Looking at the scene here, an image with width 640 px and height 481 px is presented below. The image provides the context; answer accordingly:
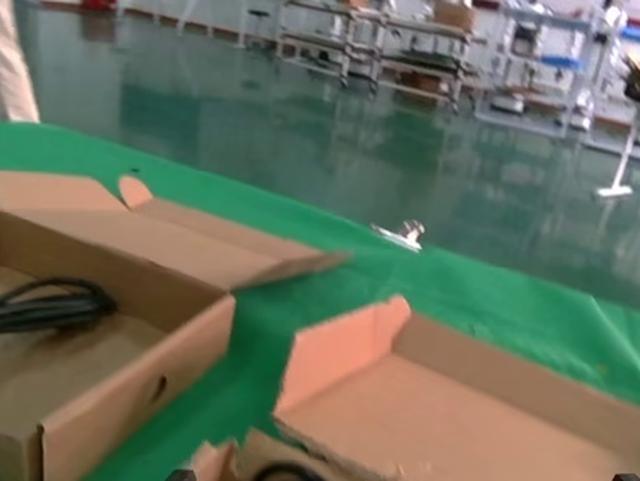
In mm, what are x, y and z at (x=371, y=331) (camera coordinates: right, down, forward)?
(41, 71, 460)

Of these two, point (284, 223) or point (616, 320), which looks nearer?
point (616, 320)

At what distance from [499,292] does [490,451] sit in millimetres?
257

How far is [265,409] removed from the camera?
412 millimetres

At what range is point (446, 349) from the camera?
0.475 meters

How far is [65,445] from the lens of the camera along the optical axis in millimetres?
320

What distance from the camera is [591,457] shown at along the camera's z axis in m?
0.388

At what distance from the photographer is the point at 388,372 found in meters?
0.455

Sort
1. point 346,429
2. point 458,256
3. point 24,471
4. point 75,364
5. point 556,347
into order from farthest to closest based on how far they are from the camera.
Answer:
point 458,256 → point 556,347 → point 75,364 → point 346,429 → point 24,471

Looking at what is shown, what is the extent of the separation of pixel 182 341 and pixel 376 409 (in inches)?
5.38

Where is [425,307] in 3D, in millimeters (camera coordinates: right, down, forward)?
(103, 65, 563)

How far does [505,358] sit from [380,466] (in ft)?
0.538

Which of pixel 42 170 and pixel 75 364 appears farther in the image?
pixel 42 170

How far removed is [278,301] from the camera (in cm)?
55.1

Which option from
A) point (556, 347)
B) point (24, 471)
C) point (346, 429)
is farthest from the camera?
point (556, 347)

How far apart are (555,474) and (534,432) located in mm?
45

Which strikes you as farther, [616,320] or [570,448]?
[616,320]

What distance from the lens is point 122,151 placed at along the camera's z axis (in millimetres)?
882

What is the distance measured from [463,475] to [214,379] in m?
0.190

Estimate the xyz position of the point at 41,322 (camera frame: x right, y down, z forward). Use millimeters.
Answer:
(-193, 57, 432)

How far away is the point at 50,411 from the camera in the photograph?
1.287 feet

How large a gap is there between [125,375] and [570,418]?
309 mm

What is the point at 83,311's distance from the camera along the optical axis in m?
0.451
